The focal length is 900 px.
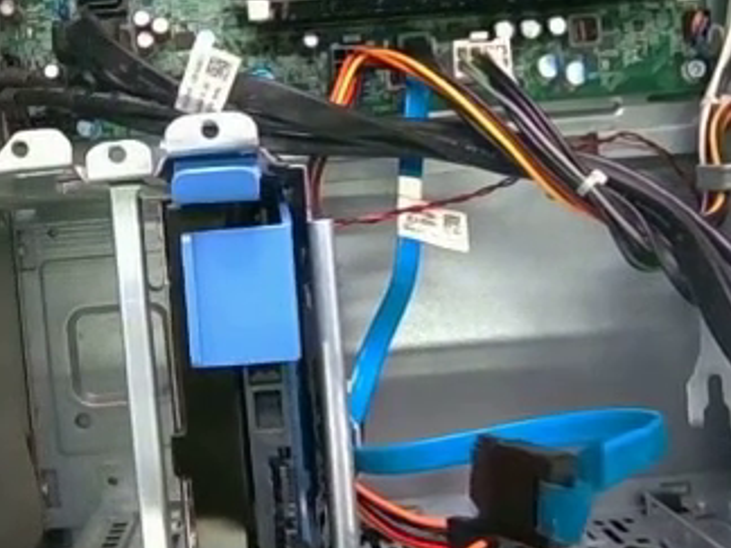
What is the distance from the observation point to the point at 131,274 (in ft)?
0.56

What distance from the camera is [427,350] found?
0.34 metres

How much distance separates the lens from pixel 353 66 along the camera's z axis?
0.904ft

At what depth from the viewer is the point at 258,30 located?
30.0 centimetres

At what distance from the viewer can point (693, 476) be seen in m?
0.35

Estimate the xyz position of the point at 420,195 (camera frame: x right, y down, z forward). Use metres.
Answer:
(0.016, -0.024, 0.270)

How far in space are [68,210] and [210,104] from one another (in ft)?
0.33

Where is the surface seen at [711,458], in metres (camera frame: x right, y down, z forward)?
(0.127, 0.068, 0.349)

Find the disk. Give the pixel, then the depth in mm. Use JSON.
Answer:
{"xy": [231, 298], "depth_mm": 169}

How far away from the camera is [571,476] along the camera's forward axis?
191 millimetres

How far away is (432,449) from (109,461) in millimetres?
146

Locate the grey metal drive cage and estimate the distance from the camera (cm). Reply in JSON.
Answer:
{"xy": [68, 359], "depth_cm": 31.6}

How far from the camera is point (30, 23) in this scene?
0.959ft

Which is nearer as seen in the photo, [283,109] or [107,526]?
[283,109]

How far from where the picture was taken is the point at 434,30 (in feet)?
1.00

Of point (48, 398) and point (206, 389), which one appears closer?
point (206, 389)

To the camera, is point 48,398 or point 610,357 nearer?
point 48,398

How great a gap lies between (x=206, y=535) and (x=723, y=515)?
0.23 metres

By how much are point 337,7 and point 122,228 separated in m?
0.15
